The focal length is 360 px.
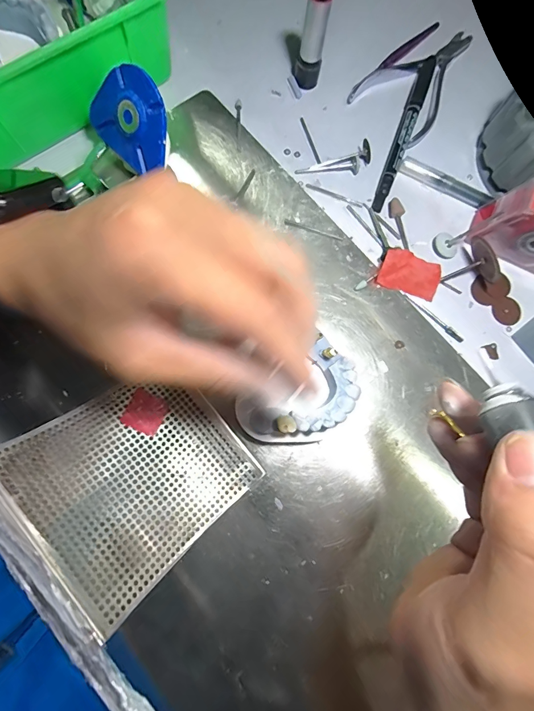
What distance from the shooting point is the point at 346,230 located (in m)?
0.26

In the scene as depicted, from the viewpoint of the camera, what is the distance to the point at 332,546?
0.704 ft

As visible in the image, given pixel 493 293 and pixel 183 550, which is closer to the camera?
pixel 183 550

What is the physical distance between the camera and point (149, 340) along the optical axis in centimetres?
13.5

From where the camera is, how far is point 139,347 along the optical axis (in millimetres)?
136

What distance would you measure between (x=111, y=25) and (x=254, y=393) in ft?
0.77

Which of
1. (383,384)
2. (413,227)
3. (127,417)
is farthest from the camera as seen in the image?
(413,227)

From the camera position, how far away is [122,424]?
0.21 meters

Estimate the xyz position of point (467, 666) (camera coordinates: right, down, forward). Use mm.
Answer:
(57, 89, 103)

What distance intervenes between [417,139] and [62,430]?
311 millimetres

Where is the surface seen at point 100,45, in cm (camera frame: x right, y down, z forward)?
(-10.1, -18.9, 21.8)

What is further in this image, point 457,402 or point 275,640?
point 275,640

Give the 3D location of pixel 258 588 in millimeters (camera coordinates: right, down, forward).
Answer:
(-5, 136, 208)

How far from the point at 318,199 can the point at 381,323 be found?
103 millimetres

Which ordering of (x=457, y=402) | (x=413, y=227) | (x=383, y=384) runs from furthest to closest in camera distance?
1. (x=413, y=227)
2. (x=383, y=384)
3. (x=457, y=402)

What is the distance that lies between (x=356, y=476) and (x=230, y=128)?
26.4cm

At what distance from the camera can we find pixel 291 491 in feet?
0.72

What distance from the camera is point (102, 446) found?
0.646 feet

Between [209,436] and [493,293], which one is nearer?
[209,436]

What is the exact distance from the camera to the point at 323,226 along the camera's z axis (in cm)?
26.0

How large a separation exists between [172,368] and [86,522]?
0.309 feet

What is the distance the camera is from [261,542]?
0.21 metres

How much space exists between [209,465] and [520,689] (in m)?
0.16
